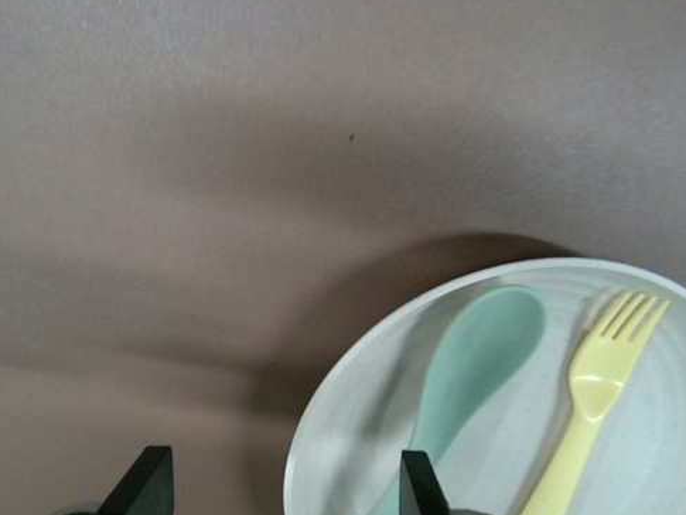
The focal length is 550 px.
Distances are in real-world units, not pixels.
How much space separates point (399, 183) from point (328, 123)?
3.5 cm

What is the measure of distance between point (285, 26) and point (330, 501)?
197mm

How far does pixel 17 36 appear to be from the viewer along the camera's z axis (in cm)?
18.1

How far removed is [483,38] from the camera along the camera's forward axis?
0.200 meters

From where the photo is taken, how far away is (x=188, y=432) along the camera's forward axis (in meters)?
0.231

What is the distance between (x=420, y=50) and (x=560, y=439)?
7.03 inches

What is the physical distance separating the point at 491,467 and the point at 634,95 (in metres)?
0.167

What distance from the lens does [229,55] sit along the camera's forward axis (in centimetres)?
19.1

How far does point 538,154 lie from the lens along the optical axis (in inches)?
8.46

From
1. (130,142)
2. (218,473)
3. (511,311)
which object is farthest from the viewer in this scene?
(218,473)

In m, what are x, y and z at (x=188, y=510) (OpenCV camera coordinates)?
(-0.071, 0.116, 0.243)

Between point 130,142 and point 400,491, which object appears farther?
point 130,142

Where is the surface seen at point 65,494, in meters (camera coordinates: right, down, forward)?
(-0.124, 0.106, 0.233)

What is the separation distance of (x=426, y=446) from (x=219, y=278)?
0.109 meters

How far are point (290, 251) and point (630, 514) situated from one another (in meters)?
0.211

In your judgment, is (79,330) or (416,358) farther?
(416,358)

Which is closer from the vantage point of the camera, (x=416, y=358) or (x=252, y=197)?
(x=252, y=197)

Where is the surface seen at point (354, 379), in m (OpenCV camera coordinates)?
(0.005, 0.051, 0.226)

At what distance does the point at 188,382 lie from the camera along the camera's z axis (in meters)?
0.225

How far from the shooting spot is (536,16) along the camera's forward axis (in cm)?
20.0

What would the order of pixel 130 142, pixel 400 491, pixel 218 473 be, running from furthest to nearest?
pixel 218 473 > pixel 130 142 > pixel 400 491

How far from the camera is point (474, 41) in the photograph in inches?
7.87

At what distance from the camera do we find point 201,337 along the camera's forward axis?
8.65 inches
